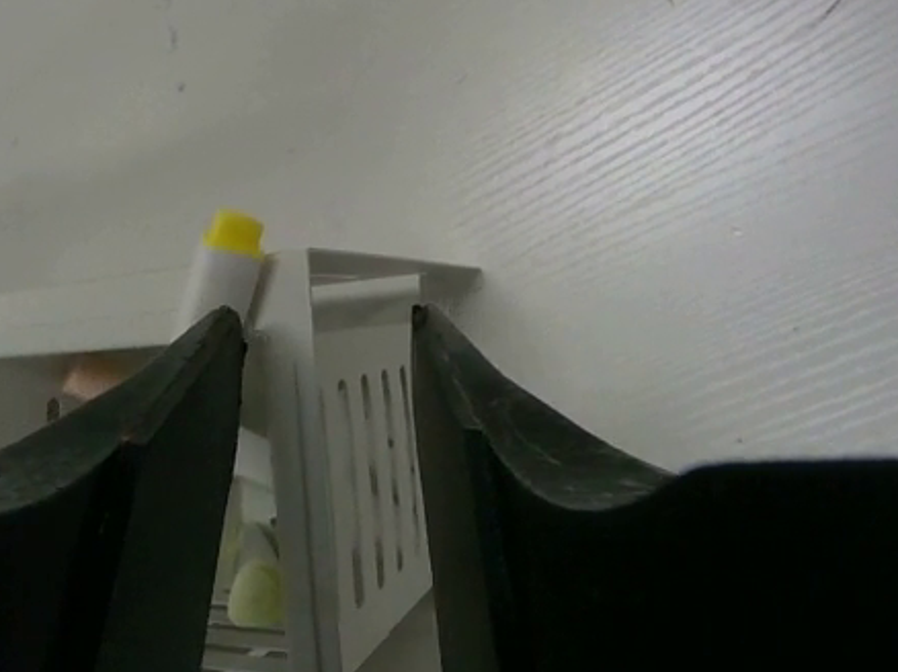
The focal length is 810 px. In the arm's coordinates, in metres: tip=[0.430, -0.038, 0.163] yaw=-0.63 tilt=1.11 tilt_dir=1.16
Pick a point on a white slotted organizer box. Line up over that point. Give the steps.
White slotted organizer box: pixel (376, 566)
Spot straight below the gripper: (510, 342)
Offset right in the picture ≈ -0.013 m
Offset up in the picture ≈ -0.054 m
Picture right, in the arm's axes = (cos(yaw), sin(yaw)) = (cos(-0.63), sin(-0.63)) = (0.808, -0.589)
Picture up, in the arm's axes = (-sin(yaw), cos(yaw)) = (0.589, 0.808)
Move = offset right × picture right + offset up × picture up = -0.013 × (0.808, -0.589) + (-0.054) × (0.589, 0.808) = (-0.042, -0.036) m
Goal = tip + move = (0.430, -0.038) + (-0.042, -0.036) = (0.388, -0.074) m
Distance to move = √((-0.042)² + (-0.036)²) = 0.055 m
Lined up before moving (within 0.02 m)? 0.055 ≥ 0.02, so no
